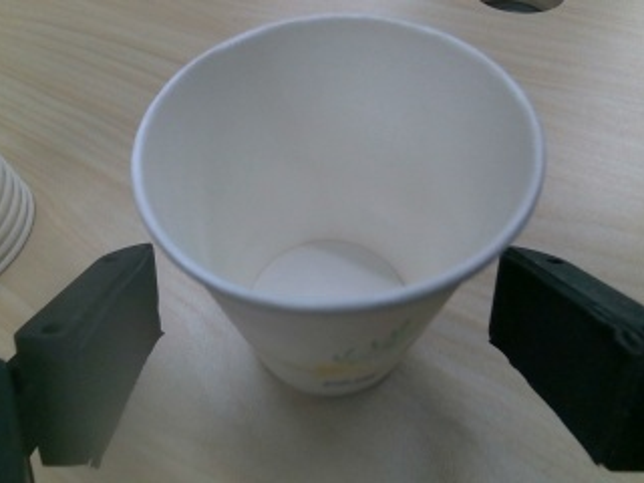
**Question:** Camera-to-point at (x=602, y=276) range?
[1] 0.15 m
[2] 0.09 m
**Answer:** [1]

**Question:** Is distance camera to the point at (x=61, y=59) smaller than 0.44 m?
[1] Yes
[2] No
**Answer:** [1]

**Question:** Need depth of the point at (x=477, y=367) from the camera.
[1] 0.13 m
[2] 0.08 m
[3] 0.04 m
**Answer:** [1]

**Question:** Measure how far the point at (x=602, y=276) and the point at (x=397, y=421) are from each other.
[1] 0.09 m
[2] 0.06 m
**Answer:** [1]

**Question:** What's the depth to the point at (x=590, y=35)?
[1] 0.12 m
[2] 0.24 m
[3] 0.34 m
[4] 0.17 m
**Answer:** [2]

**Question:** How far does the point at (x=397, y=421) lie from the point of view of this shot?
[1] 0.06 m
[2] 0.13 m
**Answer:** [2]

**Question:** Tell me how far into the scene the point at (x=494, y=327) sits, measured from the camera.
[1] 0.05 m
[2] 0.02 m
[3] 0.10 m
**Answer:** [3]

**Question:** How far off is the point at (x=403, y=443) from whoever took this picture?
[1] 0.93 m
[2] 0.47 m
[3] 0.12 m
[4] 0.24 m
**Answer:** [3]

